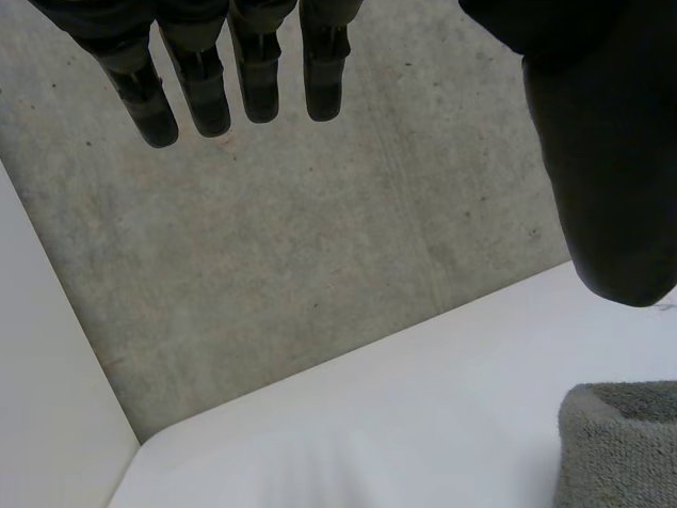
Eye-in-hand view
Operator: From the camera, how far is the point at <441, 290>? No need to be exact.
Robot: I'd estimate 749 mm.
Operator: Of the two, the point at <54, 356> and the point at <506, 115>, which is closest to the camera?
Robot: The nearer one is the point at <54, 356>.
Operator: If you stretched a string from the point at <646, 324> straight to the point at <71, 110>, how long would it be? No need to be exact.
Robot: That's roughly 829 mm.
